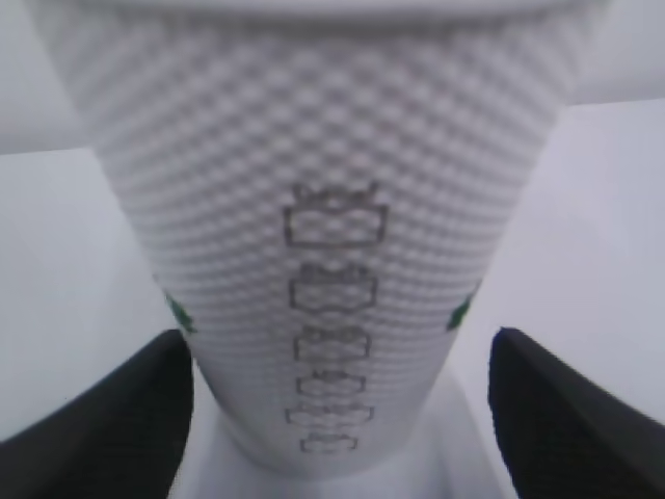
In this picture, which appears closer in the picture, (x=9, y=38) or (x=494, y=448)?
(x=494, y=448)

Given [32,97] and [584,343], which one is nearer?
[584,343]

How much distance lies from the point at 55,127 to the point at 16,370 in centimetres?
15.8

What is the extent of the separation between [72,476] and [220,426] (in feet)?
0.207

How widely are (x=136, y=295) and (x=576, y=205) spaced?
167 millimetres

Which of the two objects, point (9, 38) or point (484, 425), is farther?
point (9, 38)

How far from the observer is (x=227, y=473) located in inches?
4.68

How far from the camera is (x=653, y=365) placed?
14.4 cm

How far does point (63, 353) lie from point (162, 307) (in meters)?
0.029

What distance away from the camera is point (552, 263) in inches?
6.95

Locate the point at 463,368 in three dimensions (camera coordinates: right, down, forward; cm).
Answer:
(3.6, 3.8, 14.2)

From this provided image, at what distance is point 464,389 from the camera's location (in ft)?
0.450

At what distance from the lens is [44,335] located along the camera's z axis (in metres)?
0.151

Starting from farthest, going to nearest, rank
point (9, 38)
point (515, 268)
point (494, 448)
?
point (9, 38) → point (515, 268) → point (494, 448)

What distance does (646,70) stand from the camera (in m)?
0.310

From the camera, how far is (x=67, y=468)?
66 millimetres

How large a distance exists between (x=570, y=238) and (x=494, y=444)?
0.092 metres

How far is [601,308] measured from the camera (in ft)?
0.527

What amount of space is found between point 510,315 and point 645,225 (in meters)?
0.078

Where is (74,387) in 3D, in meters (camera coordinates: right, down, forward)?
(-0.069, 0.041, 0.137)

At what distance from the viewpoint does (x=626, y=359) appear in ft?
0.477

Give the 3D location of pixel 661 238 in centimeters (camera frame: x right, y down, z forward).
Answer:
(11.9, 0.2, 18.7)

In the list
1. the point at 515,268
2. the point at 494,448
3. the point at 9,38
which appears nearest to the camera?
the point at 494,448
